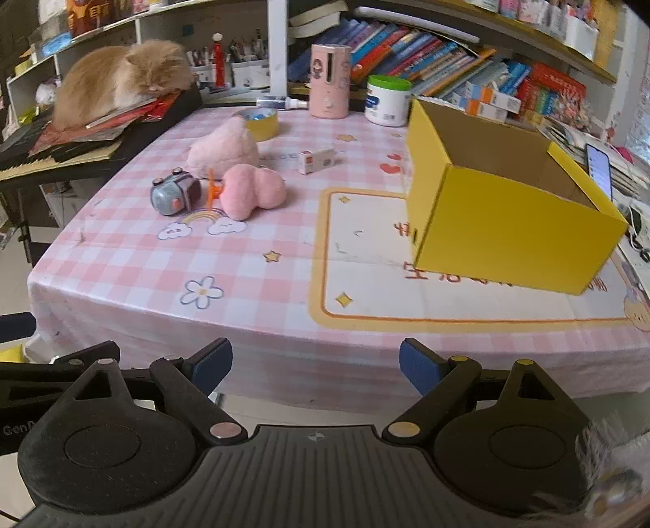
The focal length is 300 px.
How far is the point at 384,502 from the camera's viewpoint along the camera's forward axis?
37mm

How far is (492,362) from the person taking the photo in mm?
232

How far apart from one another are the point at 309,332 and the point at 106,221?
1.023 ft

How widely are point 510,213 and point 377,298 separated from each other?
0.143 m

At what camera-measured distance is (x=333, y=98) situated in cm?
54.9

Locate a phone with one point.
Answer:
(599, 167)

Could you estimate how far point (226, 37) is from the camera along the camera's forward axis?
28.84 inches

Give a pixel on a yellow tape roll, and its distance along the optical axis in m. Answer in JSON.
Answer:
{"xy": [262, 120], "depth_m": 0.468}

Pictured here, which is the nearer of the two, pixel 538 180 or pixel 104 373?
pixel 104 373

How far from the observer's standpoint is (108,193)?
1.262 feet

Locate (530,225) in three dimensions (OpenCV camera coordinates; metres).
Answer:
(0.198, -0.041, 0.223)

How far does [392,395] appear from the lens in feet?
0.901

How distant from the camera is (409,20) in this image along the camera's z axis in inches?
19.50

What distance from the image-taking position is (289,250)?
0.304 m

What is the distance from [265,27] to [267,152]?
0.598 m

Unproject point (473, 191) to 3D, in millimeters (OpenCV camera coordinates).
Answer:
(129, -63, 216)

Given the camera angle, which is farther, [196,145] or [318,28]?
[318,28]

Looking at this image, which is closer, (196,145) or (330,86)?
(196,145)

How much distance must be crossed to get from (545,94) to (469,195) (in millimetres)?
804
